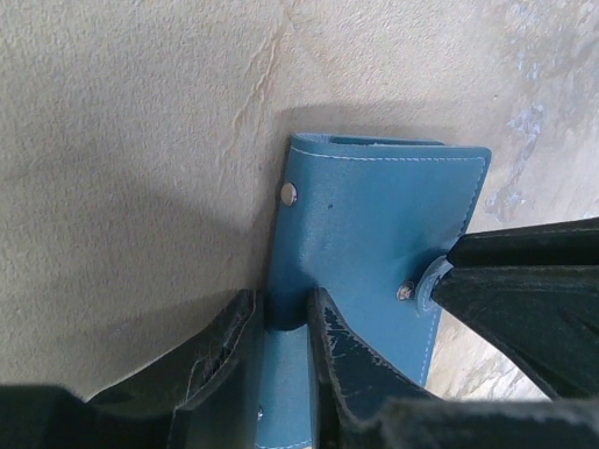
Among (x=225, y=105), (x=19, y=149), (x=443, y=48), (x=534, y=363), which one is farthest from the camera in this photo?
(x=443, y=48)

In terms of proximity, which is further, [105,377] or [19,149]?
[105,377]

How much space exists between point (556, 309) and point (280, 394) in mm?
86

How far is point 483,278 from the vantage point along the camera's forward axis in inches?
5.64

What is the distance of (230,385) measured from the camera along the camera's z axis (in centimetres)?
8.3

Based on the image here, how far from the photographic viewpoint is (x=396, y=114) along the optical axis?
16.3 centimetres

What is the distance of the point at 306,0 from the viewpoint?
12.6cm

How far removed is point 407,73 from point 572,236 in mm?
70

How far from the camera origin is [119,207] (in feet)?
0.381

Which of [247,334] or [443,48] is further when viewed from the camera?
[443,48]

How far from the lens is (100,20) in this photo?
0.099 metres

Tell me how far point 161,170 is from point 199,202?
14 millimetres

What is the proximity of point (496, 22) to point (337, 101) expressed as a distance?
7.8 cm

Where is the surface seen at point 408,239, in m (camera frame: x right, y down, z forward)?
(0.036, 0.005, 0.164)

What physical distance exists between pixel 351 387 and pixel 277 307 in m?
0.073

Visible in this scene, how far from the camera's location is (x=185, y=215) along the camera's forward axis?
0.421 ft

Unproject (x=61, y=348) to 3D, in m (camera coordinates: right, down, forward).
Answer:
(-0.057, 0.030, 0.121)

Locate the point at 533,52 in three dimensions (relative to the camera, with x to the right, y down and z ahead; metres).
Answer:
(0.096, -0.070, 0.200)

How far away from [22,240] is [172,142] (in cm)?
3.8

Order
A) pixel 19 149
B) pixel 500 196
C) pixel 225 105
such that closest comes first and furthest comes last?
pixel 19 149, pixel 225 105, pixel 500 196

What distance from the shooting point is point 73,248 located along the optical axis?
11.3 cm

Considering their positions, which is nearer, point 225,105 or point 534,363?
point 225,105

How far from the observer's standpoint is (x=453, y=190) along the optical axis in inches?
6.52
